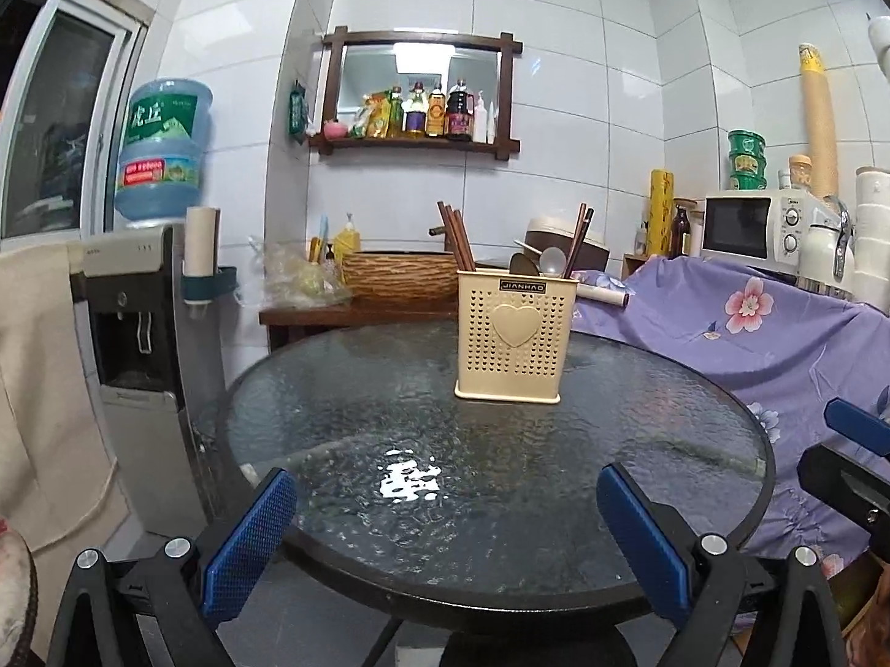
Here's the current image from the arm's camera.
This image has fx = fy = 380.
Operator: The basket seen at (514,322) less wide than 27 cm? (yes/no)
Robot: Yes.
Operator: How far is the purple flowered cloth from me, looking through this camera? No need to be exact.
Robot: 69 cm.
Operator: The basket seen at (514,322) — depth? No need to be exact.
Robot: 43 cm.
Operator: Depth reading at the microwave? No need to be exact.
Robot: 81 cm.
